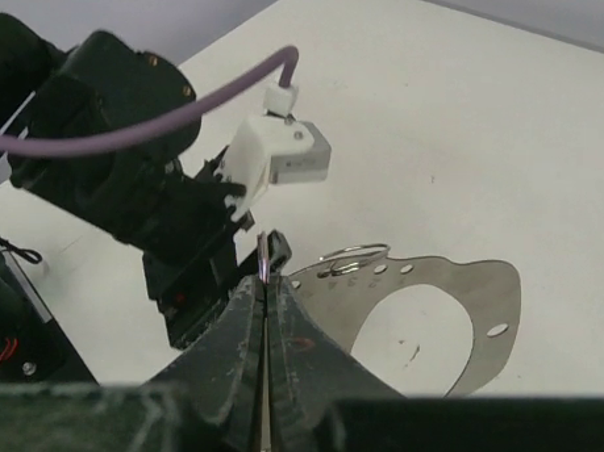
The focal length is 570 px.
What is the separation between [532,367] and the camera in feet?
1.541

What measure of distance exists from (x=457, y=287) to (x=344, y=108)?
0.309 meters

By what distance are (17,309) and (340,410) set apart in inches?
25.83

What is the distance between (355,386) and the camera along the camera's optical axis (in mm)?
78

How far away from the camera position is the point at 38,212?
742mm

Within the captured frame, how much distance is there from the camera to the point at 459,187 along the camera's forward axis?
0.615 metres

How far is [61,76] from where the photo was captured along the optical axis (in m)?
0.254

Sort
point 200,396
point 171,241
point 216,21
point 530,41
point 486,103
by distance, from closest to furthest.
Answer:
point 200,396, point 171,241, point 486,103, point 530,41, point 216,21

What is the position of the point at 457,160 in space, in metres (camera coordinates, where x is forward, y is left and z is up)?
(0.640, -0.171, 0.073)

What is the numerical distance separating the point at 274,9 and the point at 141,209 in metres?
0.722

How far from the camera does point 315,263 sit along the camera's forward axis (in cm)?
58.7

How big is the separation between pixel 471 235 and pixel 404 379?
167 mm

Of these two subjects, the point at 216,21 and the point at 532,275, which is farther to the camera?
the point at 216,21

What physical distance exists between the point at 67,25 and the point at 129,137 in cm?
65.7

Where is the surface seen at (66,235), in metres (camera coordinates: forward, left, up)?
(0.701, 0.298, -0.012)

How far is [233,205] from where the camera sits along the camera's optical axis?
34.9cm

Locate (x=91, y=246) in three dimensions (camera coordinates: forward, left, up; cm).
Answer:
(68.0, 25.8, -2.5)

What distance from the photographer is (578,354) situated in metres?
0.468

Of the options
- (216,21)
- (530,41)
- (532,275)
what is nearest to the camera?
(532,275)

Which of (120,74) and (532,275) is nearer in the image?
(120,74)

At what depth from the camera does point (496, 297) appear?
0.516 meters

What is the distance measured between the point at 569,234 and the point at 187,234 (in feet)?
1.238

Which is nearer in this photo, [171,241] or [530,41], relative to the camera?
[171,241]
